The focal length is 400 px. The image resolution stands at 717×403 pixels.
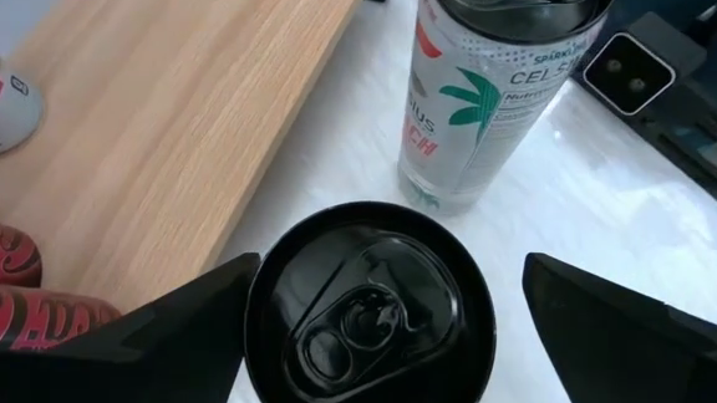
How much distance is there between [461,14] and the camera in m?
0.113

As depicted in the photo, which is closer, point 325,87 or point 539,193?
point 539,193

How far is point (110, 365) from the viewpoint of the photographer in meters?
0.051

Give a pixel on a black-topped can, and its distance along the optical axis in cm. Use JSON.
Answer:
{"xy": [367, 307], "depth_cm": 9.2}

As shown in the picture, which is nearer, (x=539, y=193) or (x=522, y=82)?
(x=522, y=82)

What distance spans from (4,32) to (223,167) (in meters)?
0.266

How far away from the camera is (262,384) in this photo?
0.087 m

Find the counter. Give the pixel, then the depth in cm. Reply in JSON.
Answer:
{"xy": [598, 208], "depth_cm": 25.3}

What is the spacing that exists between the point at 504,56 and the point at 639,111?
0.196 metres

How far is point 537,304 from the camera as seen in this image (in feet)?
0.326

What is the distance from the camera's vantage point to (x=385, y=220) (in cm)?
10.1

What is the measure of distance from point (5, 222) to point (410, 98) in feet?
0.746

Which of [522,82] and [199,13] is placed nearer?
[522,82]

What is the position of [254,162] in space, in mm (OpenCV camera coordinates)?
(-58, -22, 223)

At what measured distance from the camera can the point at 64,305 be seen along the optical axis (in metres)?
0.158

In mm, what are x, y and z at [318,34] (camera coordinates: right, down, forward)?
(-25, -105, 250)

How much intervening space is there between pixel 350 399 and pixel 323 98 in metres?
0.234

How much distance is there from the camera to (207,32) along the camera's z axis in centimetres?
25.5

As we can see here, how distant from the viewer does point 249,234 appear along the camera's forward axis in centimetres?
25.7
